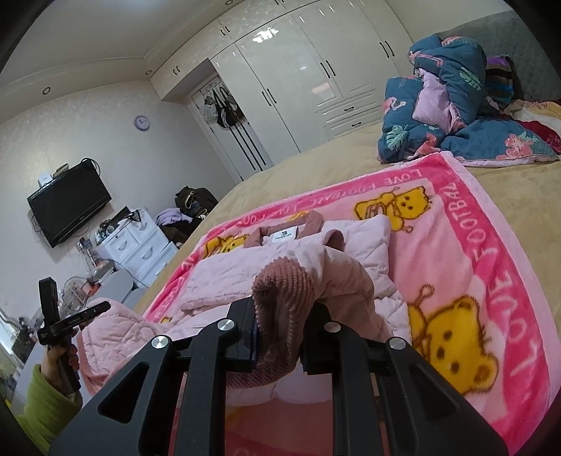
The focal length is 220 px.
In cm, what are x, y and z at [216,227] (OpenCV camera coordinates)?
(-31.1, -1.4, 103.9)

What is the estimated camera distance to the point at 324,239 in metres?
0.372

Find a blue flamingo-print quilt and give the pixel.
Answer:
(452, 105)

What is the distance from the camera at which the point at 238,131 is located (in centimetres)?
318.7

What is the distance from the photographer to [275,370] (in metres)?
0.079

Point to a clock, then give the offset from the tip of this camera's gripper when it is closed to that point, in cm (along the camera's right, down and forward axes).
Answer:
(142, 123), offset (-178.5, -144.0, 201.4)

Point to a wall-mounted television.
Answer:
(68,207)

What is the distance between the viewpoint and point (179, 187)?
2557 mm

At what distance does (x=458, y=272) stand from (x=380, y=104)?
8.298 feet

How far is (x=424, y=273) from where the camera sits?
0.952ft

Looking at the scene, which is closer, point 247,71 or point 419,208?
point 419,208

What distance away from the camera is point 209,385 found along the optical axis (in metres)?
0.047

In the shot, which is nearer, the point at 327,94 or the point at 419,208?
the point at 419,208

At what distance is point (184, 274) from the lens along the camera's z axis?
0.767 m

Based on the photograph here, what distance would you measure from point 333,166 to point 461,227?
0.790 m

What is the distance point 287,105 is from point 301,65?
21.72 inches

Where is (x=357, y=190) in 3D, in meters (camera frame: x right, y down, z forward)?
(0.253, -0.129, 0.658)

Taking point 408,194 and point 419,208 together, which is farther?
point 408,194

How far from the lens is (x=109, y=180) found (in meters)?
1.650

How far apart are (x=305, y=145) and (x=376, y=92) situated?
114.1 centimetres
